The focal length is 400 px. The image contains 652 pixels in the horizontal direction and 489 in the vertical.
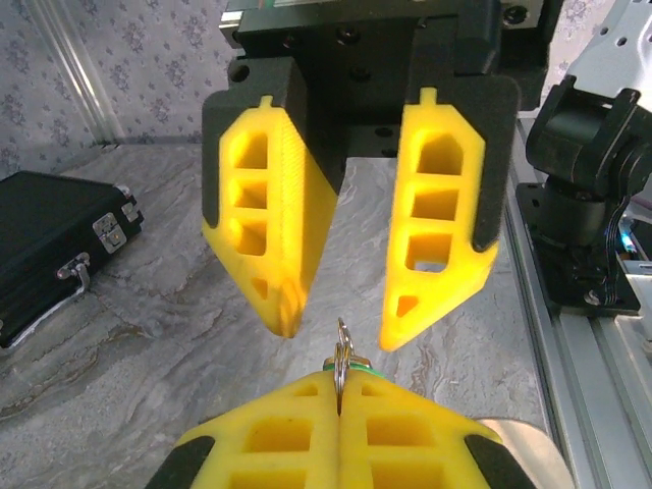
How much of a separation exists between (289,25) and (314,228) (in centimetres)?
6.0

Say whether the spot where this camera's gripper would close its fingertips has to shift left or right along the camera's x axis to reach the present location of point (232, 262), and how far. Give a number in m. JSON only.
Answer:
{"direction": "left", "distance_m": 0.029}

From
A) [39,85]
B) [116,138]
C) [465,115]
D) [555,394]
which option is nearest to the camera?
[465,115]

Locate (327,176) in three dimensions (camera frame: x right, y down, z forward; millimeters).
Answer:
(-1, -25, 145)

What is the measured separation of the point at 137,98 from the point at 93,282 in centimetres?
47.7

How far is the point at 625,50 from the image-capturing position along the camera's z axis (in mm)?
282

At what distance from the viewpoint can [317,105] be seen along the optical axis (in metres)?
0.131

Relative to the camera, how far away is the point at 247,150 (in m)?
0.113

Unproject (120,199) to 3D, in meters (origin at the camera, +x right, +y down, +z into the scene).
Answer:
(-0.236, -0.052, 0.445)

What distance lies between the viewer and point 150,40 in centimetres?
68.3

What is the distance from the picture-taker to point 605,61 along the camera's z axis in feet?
0.958

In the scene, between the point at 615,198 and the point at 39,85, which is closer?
the point at 615,198

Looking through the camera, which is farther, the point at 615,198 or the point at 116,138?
the point at 116,138

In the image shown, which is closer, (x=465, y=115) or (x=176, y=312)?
(x=465, y=115)

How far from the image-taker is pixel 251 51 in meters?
0.117

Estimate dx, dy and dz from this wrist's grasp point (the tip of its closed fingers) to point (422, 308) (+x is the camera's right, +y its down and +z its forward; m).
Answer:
(0.021, -0.020, 0.005)

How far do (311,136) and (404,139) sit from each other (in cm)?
4.0

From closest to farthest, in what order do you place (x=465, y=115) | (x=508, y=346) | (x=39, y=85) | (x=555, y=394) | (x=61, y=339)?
(x=465, y=115) < (x=555, y=394) < (x=508, y=346) < (x=61, y=339) < (x=39, y=85)

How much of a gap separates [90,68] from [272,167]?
82.2cm

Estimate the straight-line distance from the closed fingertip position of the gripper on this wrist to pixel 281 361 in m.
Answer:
0.247

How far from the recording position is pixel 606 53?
291 millimetres

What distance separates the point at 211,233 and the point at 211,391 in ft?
0.787

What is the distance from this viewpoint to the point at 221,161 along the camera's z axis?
0.111 m

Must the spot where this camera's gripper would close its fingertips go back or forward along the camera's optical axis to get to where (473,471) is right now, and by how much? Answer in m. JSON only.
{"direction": "back", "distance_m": 0.038}

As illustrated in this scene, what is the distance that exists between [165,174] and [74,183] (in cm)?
15.8

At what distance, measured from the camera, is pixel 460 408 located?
283mm

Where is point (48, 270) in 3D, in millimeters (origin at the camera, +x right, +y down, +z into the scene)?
(-273, 24, 382)
